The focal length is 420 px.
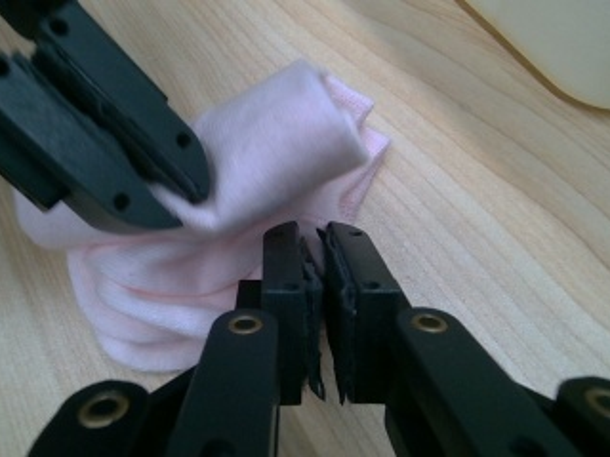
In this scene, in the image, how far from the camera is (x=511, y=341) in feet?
0.378

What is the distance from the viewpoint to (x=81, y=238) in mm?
95

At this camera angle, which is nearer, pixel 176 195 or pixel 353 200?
pixel 176 195

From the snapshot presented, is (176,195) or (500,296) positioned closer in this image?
(176,195)

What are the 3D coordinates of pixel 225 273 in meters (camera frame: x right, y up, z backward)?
(-0.019, -0.011, -0.099)

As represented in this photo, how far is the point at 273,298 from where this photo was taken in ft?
0.205

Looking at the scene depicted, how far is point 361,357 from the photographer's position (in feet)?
0.216

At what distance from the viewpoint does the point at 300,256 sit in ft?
0.250

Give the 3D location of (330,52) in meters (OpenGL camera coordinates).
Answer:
(0.009, 0.066, -0.156)

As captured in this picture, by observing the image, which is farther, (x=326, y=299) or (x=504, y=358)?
(x=504, y=358)

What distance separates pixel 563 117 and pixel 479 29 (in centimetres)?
4.7

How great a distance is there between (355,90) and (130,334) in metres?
0.108

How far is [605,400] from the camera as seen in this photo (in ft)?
0.167

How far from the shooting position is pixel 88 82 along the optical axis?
0.226 feet

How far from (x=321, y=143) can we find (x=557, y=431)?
5.4 cm

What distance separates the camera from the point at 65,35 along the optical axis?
6.9 centimetres

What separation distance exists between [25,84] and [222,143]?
0.035 meters
